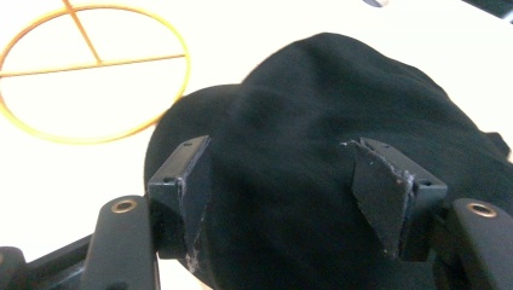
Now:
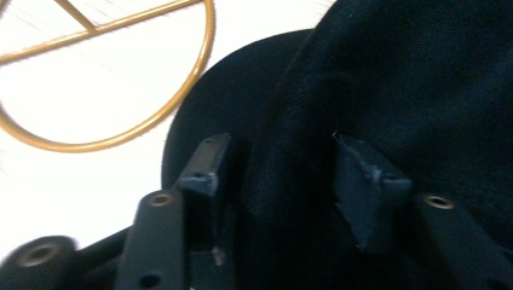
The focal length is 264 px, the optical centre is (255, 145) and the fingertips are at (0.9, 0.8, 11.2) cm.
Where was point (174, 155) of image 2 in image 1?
[157, 156]
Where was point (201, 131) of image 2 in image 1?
[185, 133]
